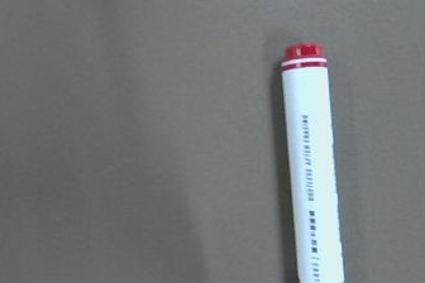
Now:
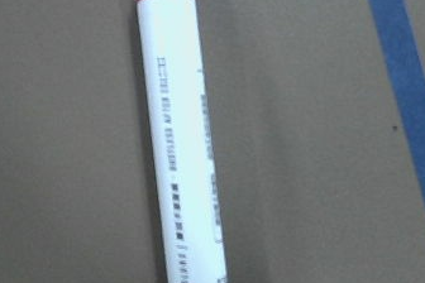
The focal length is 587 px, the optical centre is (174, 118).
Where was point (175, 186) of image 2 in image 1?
[312, 212]
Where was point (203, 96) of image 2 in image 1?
[332, 145]
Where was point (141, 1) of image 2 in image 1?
[285, 71]
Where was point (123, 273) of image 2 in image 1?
[259, 275]
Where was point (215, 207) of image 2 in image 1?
[339, 229]
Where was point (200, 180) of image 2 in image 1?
[330, 208]
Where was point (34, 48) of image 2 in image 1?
[196, 99]
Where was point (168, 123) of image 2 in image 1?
[309, 165]
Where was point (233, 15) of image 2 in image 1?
[347, 81]
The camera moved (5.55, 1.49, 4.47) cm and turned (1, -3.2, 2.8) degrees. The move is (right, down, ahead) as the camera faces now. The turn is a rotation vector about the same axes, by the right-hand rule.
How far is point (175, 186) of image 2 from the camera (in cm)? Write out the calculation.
Match in image 1: (312, 212)
Lens distortion: small
Corrected for the turn = (312, 212) rotated by (-1, 3.2, -2.8) degrees = (352, 216)
Disparity in x = 352 − 175 = 177 px
Pixels from centre = 352 − 174 = 178 px
Depth = (focal length × move right − pixels from centre × move ahead) ÷ disparity = (587 × 5.55 − 178 × 4.47) ÷ 177 = (3257.85 − 795.66) ÷ 177 = 2462.19 ÷ 177 = 13.9 cm
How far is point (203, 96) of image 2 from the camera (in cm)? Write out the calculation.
Match in image 1: (332, 145)
Lens distortion: small
Corrected for the turn = (332, 145) rotated by (-1, 3.2, -2.8) degrees = (369, 147)
Disparity in x = 369 − 203 = 166 px
Pixels from centre = 369 − 174 = 195 px
Depth = (focal length × move right − pixels from centre × move ahead) ÷ disparity = (587 × 5.55 − 195 × 4.47) ÷ 166 = (3257.85 − 871.65) ÷ 166 = 2386.2 ÷ 166 = 14.4 cm
